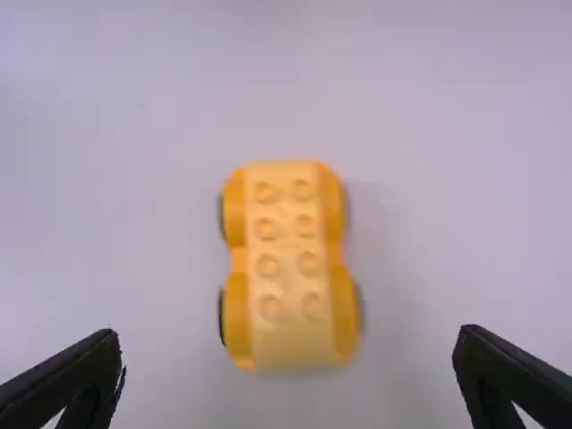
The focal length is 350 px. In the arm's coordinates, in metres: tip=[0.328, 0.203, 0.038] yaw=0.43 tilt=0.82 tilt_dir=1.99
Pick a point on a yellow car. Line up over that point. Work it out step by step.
Yellow car: pixel (293, 269)
Going straight down, the gripper lands at: (288, 348)
Gap right in the picture ≈ 0.003 m
Gap up in the picture ≈ 0.030 m
Picture right, in the arm's axes = (cos(yaw), sin(yaw)) = (cos(0.43), sin(0.43)) = (0.909, 0.417)
Picture up, in the arm's axes = (-sin(yaw), cos(yaw)) = (-0.417, 0.909)
Move = gap right × picture right + gap up × picture up = 0.003 × (0.909, 0.417) + 0.030 × (-0.417, 0.909) = (-0.010, 0.029) m
Goal = tip + move = (0.328, 0.203) + (-0.010, 0.029) = (0.318, 0.232) m
Distance to move = √((-0.010)² + 0.029²) = 0.031 m
Lined up before moving (within 0.02 m)? 0.031 ≥ 0.02, so no
